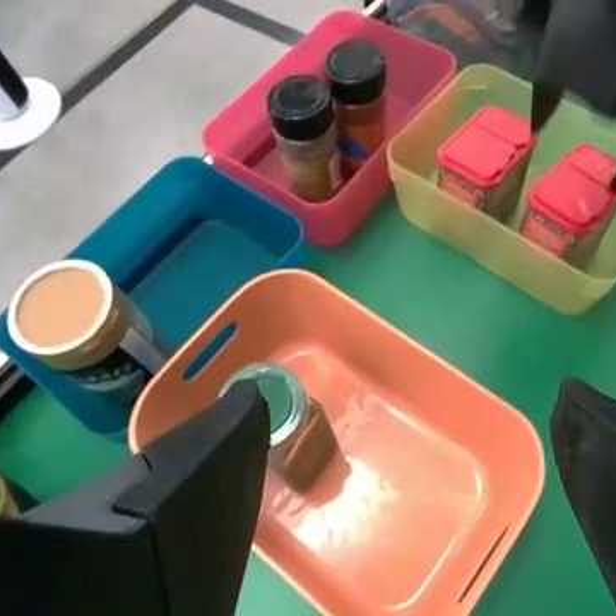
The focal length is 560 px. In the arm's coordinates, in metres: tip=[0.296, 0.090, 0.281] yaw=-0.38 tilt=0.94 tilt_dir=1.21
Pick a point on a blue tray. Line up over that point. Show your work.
Blue tray: pixel (199, 233)
Going straight down, the gripper lands at: (390, 590)
Offset right in the picture ≈ -0.150 m
Offset up in the picture ≈ 0.261 m
Picture right, in the arm's axes = (cos(yaw), sin(yaw)) = (cos(-0.38), sin(-0.38)) = (0.929, -0.371)
Picture up, in the arm's axes = (-sin(yaw), cos(yaw)) = (0.371, 0.929)
Move = offset right * picture right + offset up * picture up = -0.150 * (0.929, -0.371) + 0.261 * (0.371, 0.929) = (-0.043, 0.298) m
Goal = tip + move = (0.296, 0.090) + (-0.043, 0.298) = (0.253, 0.388) m
Distance to move = sqrt((-0.043)^2 + 0.298^2) = 0.301 m
Lined up to begin with (within 0.02 m)? 0.301 >= 0.02, so no
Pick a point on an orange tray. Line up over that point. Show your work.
Orange tray: pixel (389, 544)
Going straight down, the gripper lands at: (390, 590)
Offset right in the picture ≈ -0.001 m
Offset up in the picture ≈ 0.026 m
Picture right, in the arm's axes = (cos(yaw), sin(yaw)) = (cos(-0.38), sin(-0.38)) = (0.929, -0.371)
Picture up, in the arm's axes = (-sin(yaw), cos(yaw)) = (0.371, 0.929)
Move = offset right * picture right + offset up * picture up = -0.001 * (0.929, -0.371) + 0.026 * (0.371, 0.929) = (0.009, 0.025) m
Goal = tip + move = (0.296, 0.090) + (0.009, 0.025) = (0.305, 0.115) m
Distance to move = sqrt(0.009^2 + 0.025^2) = 0.027 m
Lined up to begin with (within 0.02 m)? 0.027 >= 0.02, so no
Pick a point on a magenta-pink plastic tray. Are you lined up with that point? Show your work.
Magenta-pink plastic tray: pixel (240, 142)
Going straight down, the gripper lands at: (390, 590)
Offset right in the picture ≈ -0.115 m
Offset up in the picture ≈ 0.326 m
Picture right, in the arm's axes = (cos(yaw), sin(yaw)) = (cos(-0.38), sin(-0.38)) = (0.929, -0.371)
Picture up, in the arm's axes = (-sin(yaw), cos(yaw)) = (0.371, 0.929)
Move = offset right * picture right + offset up * picture up = -0.115 * (0.929, -0.371) + 0.326 * (0.371, 0.929) = (0.014, 0.346) m
Goal = tip + move = (0.296, 0.090) + (0.014, 0.346) = (0.310, 0.436) m
Distance to move = sqrt(0.014^2 + 0.346^2) = 0.346 m
Lined up (within 0.02 m)? 0.346 >= 0.02, so no
